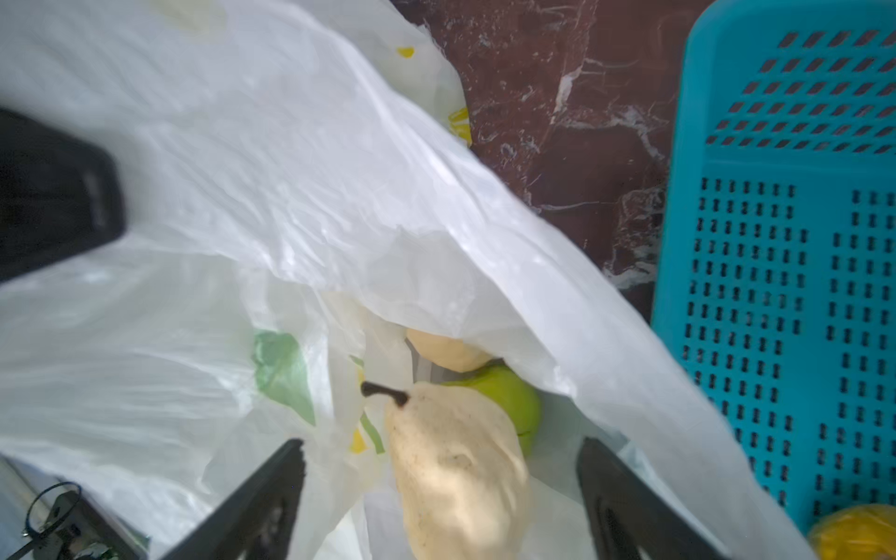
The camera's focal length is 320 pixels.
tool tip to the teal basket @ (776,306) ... 0.27 meters.
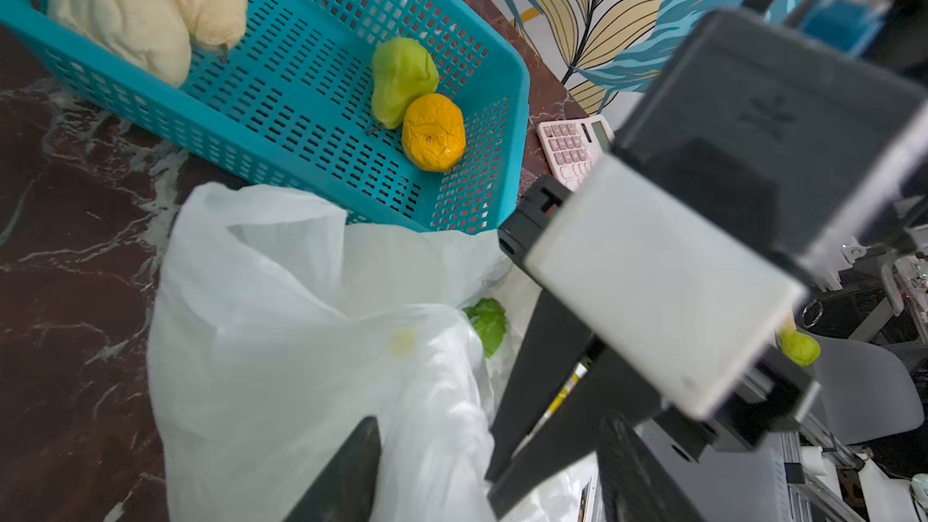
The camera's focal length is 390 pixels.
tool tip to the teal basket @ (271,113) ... 0.34 meters.
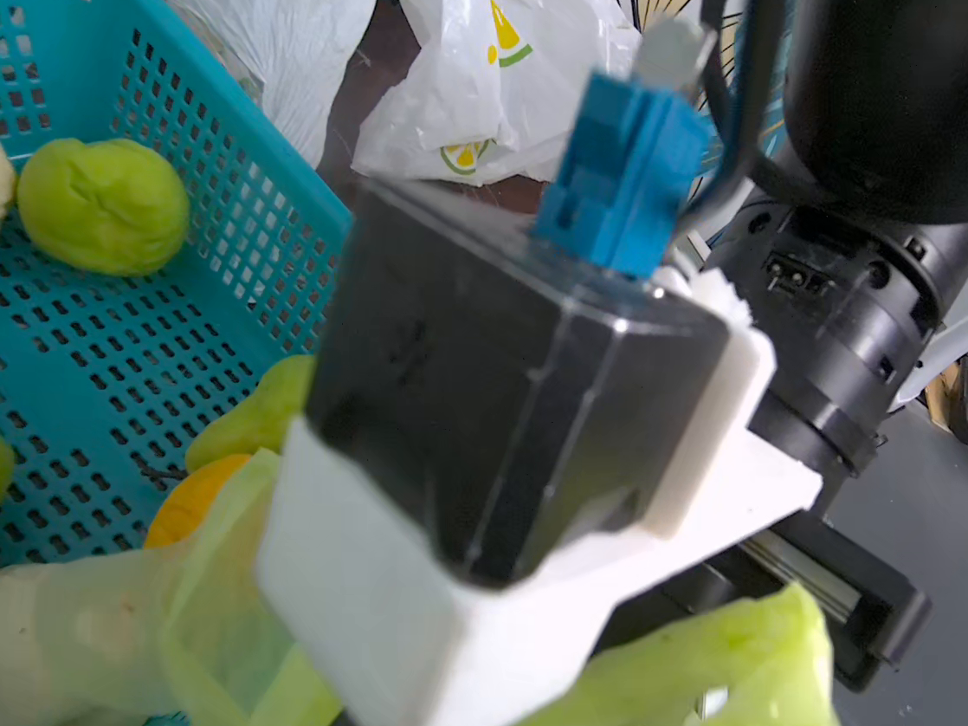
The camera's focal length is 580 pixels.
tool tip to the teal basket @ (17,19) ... 0.42 meters.
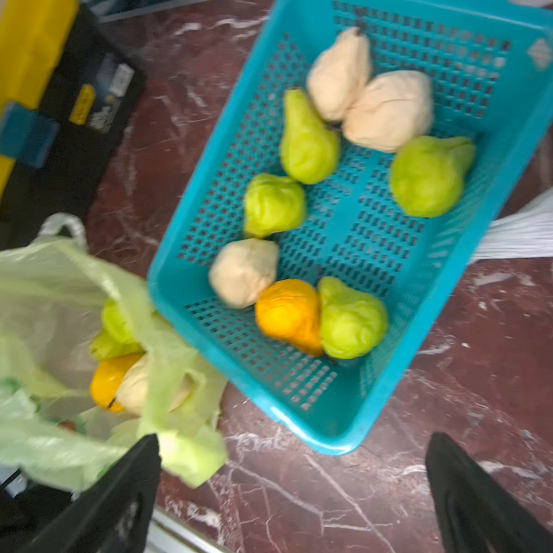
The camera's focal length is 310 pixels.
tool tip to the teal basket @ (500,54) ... 0.32 meters.
